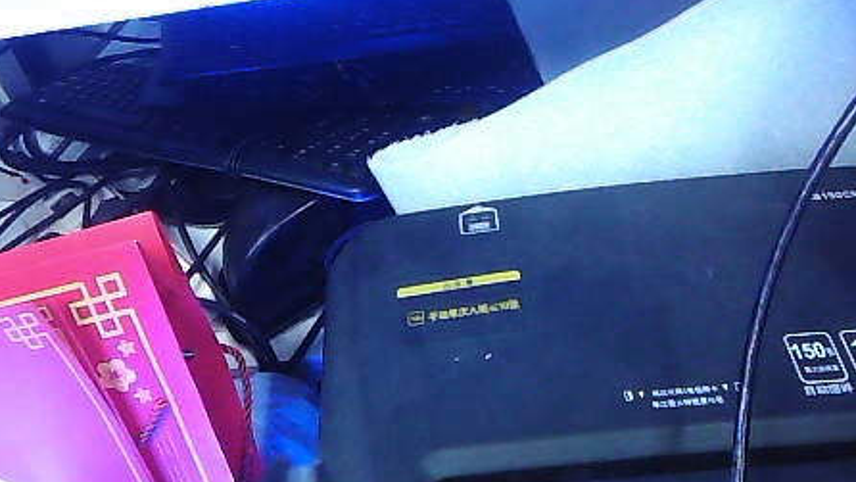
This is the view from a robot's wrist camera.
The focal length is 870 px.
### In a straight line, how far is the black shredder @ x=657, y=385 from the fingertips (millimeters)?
About 339 millimeters.

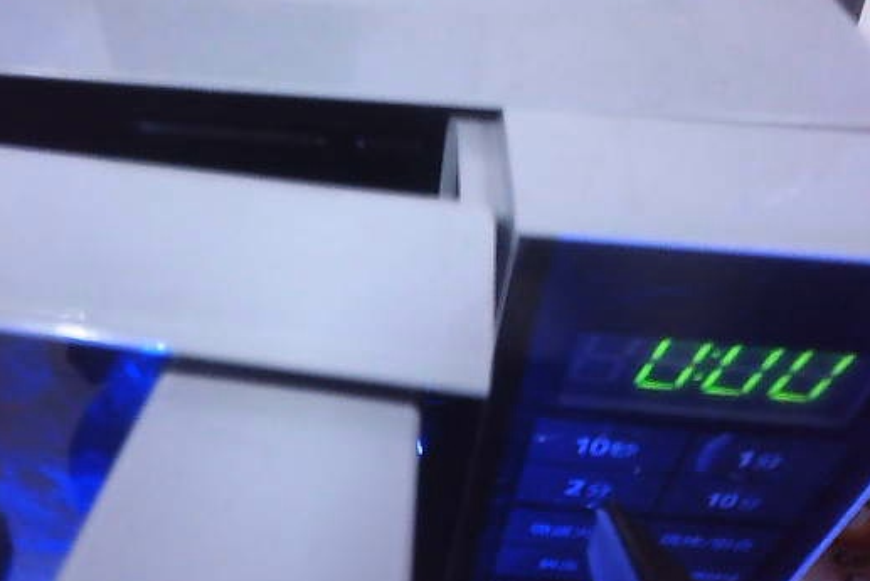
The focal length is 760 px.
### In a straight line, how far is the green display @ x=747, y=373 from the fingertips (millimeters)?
About 76 millimeters.

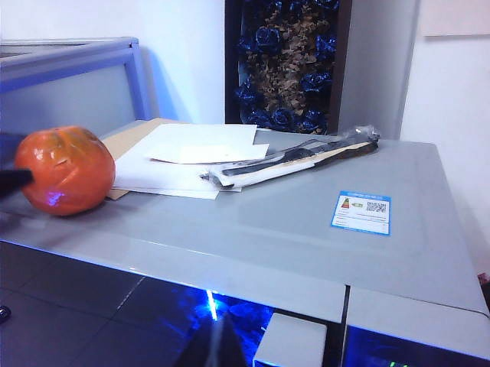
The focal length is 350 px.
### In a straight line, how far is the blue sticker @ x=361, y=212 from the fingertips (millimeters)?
About 226 millimeters.

